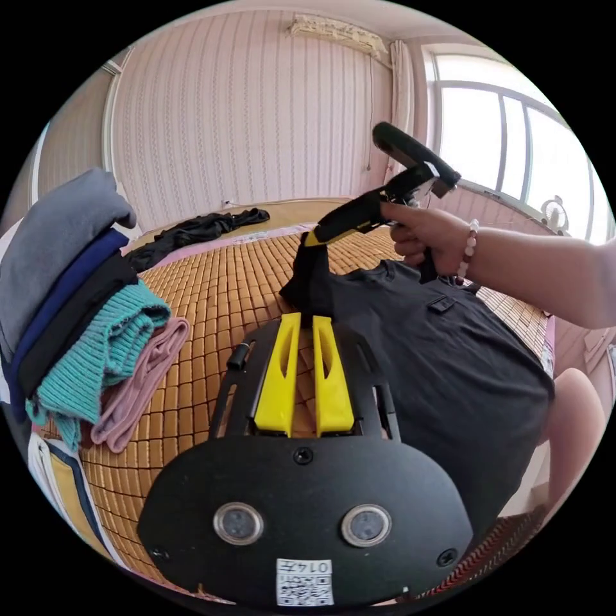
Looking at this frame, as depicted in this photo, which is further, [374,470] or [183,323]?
[183,323]

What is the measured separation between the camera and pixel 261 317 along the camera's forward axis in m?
0.34

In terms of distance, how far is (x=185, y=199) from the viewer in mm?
1208

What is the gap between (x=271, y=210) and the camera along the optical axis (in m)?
1.15

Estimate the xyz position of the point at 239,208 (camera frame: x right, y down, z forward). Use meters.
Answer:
(-0.604, -0.891, 1.312)

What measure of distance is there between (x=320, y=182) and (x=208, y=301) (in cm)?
180.7

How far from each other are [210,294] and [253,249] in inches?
10.94

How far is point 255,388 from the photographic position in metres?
0.07

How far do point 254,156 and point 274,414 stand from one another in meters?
1.91

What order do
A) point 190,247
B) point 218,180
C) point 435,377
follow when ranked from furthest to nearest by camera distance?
point 218,180, point 190,247, point 435,377

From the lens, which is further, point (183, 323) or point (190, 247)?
point (190, 247)

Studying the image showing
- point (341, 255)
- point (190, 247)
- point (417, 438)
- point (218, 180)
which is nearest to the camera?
point (417, 438)

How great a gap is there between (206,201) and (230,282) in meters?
1.49

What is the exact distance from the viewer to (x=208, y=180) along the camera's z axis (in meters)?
1.20

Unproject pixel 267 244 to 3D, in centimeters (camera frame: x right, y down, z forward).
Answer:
(-15.6, -25.5, 62.7)

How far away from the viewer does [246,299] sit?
1.228 feet

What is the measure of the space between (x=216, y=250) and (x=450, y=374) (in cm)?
76.6

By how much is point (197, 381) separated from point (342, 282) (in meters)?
0.36

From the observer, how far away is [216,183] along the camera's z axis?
1239 millimetres

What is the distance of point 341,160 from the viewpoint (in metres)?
1.46

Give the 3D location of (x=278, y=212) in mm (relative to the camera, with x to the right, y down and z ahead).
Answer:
(-210, -682, 1088)

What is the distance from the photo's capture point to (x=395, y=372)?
0.25 m

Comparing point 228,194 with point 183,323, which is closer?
point 183,323
